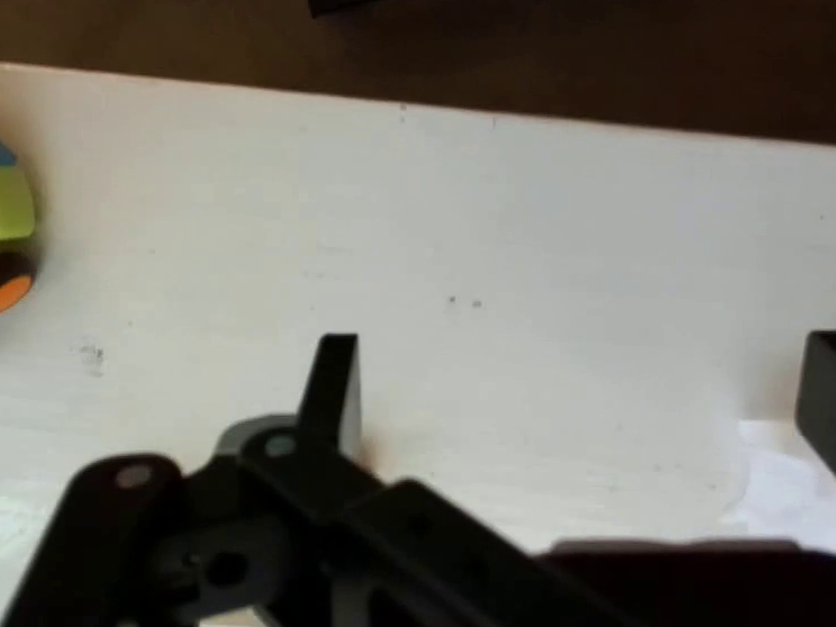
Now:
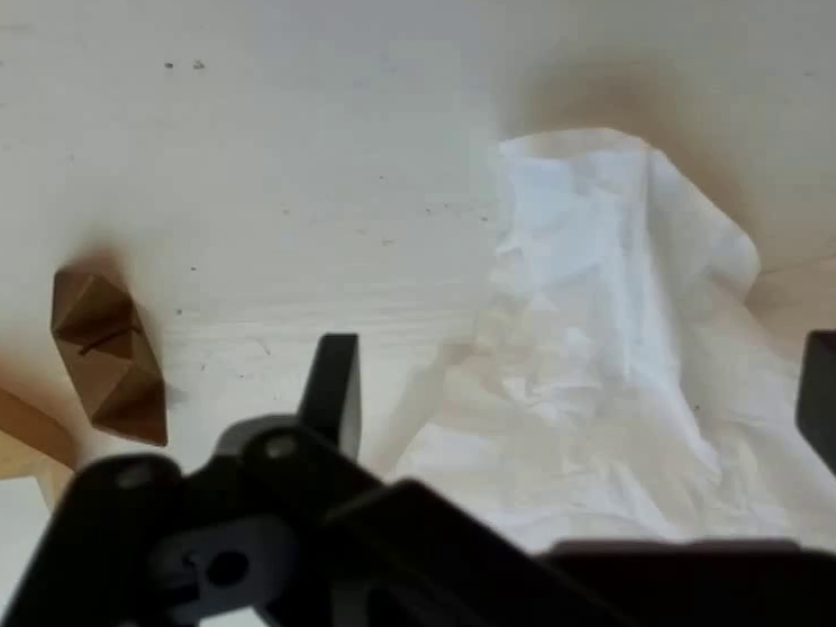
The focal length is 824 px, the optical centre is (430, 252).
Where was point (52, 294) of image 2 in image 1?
hidden
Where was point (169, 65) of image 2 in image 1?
[452, 299]
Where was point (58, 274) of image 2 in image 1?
hidden
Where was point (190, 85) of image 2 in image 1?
[466, 319]
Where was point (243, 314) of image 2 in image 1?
hidden
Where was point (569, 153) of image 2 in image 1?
hidden
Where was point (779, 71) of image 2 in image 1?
out of view
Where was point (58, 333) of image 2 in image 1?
hidden
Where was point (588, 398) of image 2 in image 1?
out of view
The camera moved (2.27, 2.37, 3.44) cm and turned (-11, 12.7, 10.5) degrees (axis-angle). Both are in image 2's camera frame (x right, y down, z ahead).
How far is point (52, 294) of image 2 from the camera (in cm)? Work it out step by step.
Same point in image 1: hidden, so can't triangulate
Estimated depth ≈ 27.7 cm
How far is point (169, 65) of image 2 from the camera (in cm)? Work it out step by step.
Same point in image 1: (452, 299)
Lens distortion: small
Without the rotation = (452, 299) rotated by (11, -12.7, -10.5) degrees = (261, 152)
Shift in x = 261 − 169 = 92 px
Pixels from centre = 261 − 430 = -169 px
Depth = (focal length × move right − pixels from centre × move ahead) ÷ shift = (824 × 2.27 − (-169) × 3.44) ÷ 92 = (1870.48 − (-581.36)) ÷ 92 = 2451.84 ÷ 92 = 26.7 cm
